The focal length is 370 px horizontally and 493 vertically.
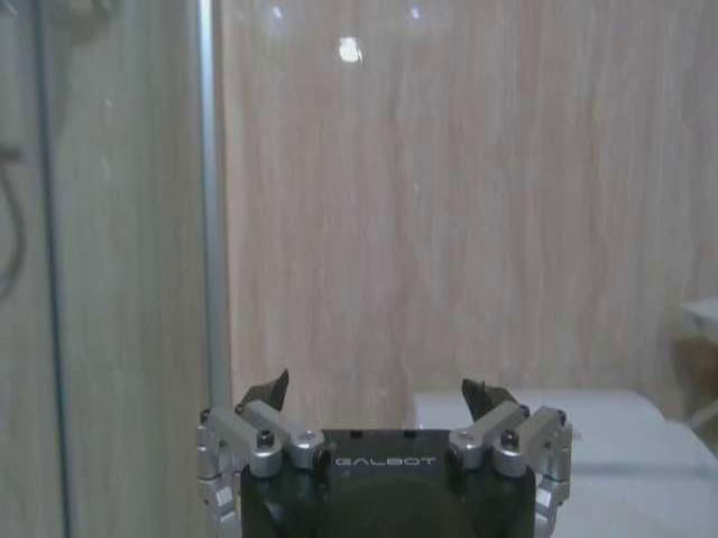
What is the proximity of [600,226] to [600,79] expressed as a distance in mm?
220

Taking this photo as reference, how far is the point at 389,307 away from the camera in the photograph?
29.41 inches

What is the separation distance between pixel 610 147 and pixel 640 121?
67 millimetres

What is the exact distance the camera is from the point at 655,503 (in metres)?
0.417

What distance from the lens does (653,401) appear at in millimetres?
746

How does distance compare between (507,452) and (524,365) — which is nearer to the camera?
(507,452)

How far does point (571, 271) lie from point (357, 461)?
2.441 ft

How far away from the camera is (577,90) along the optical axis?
71.6 cm

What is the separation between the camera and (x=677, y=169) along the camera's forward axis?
0.722 meters

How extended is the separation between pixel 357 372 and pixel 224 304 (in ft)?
0.944

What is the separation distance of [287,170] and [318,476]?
2.163ft

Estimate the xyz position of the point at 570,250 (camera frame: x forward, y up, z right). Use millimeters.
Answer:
(737, 41, 423)

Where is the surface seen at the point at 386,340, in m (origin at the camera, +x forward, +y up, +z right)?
(0.750, -0.097, 0.048)

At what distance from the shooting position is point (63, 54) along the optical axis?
2.269ft

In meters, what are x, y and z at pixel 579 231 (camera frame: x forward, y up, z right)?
(0.735, 0.070, 0.440)

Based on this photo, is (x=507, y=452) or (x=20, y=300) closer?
(x=507, y=452)

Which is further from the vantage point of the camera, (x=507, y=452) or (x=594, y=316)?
(x=594, y=316)

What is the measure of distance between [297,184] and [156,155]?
257 mm

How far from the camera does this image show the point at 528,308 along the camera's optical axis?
744 mm

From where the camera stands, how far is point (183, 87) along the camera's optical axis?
69.3cm

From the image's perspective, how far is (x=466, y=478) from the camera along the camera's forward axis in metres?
0.126
